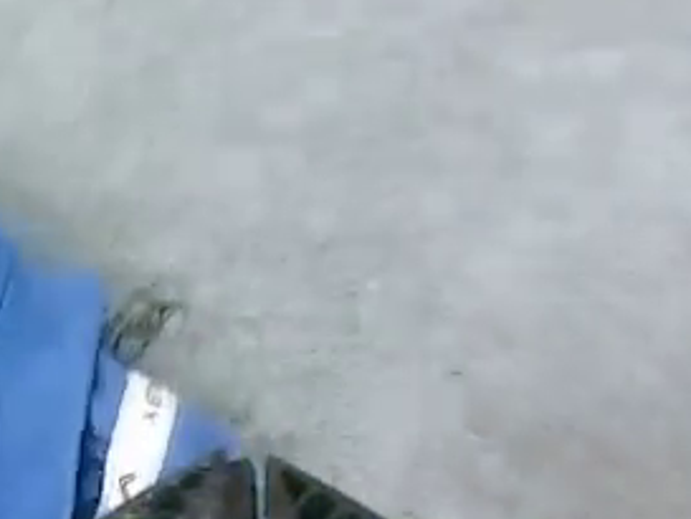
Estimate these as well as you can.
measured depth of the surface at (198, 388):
22.8 centimeters
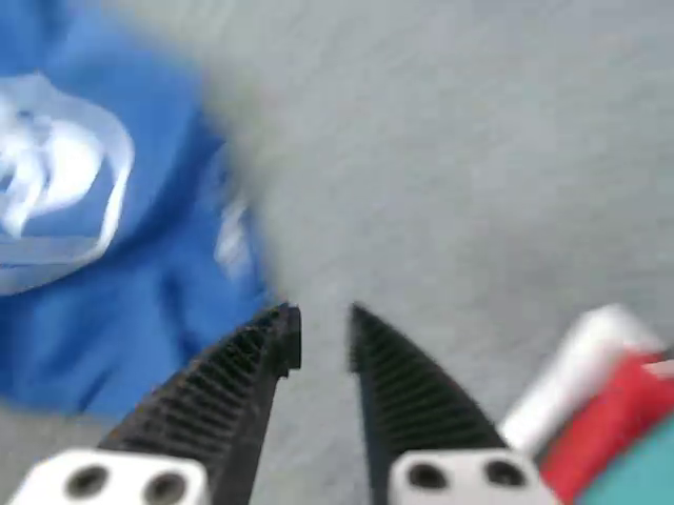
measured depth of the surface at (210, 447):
8.3 centimeters
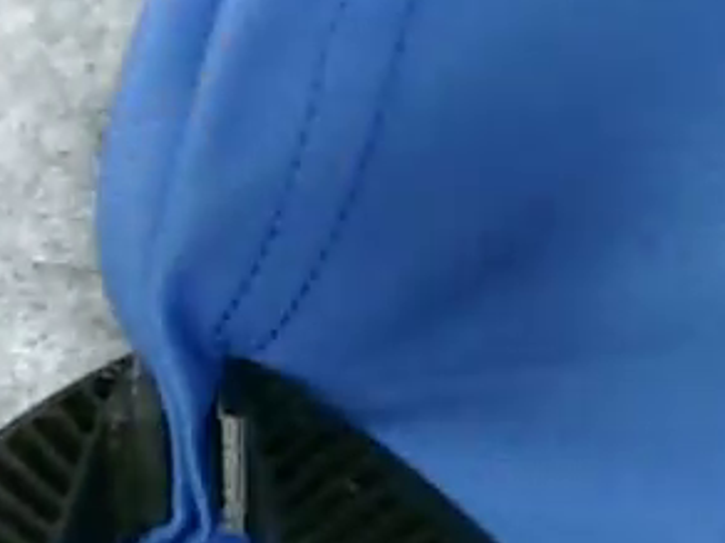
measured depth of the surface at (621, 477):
13.7 centimeters
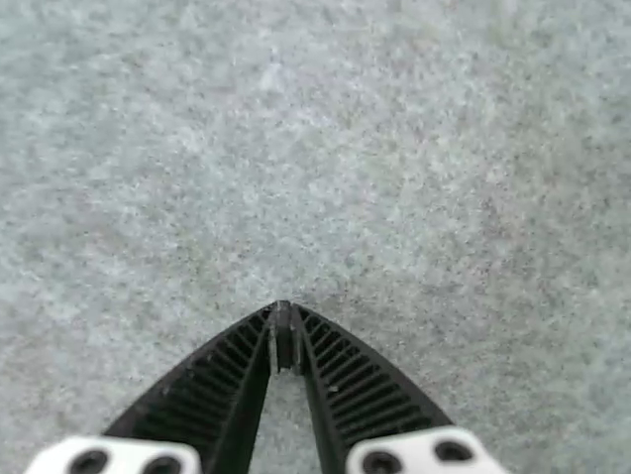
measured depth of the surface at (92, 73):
12.3 centimeters
